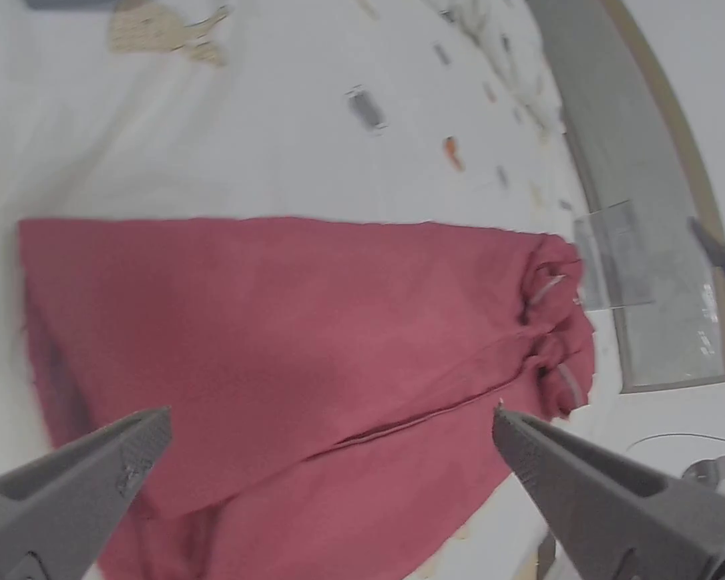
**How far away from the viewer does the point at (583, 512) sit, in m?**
0.059 metres

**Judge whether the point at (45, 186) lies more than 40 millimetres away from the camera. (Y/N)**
Y

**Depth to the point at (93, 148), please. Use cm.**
11.8 centimetres

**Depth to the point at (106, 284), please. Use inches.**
4.0 inches

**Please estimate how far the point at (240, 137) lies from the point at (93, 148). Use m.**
0.081 metres

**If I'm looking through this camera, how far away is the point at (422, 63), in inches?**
14.5 inches

